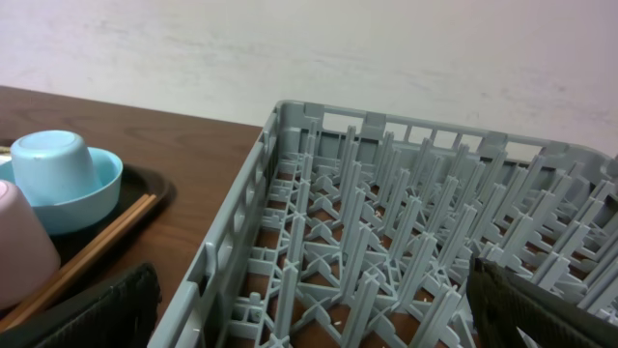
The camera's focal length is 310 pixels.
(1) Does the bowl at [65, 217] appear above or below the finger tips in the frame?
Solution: above
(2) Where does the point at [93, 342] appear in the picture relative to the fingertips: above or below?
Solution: below
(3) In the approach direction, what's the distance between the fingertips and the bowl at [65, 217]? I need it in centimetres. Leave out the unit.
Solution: 17.8
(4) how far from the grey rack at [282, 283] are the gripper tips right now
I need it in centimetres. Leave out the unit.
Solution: 13.1
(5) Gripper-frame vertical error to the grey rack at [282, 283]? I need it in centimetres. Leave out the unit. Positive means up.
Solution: -9.0
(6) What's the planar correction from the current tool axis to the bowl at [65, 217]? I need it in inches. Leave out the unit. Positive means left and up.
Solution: (9.1, -3.6)
